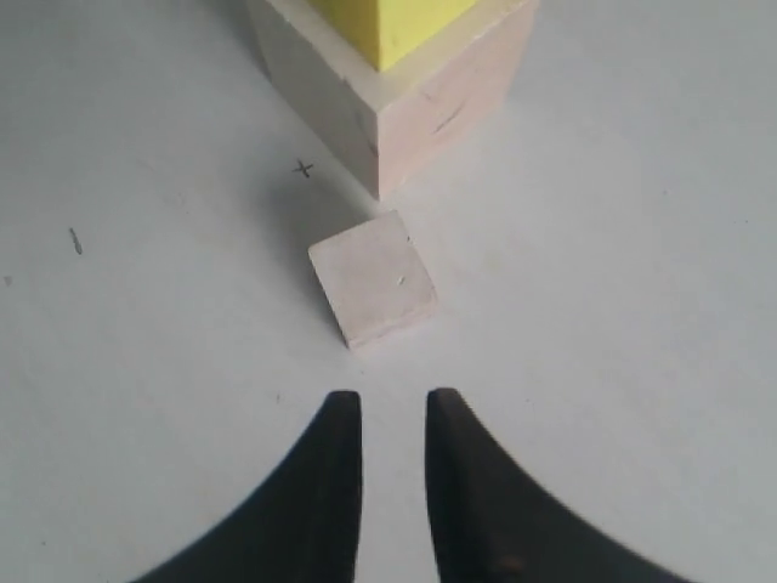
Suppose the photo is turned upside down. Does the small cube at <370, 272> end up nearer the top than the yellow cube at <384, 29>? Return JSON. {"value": "yes"}
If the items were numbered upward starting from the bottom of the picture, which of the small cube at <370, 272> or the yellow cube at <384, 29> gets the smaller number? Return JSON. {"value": "the small cube"}
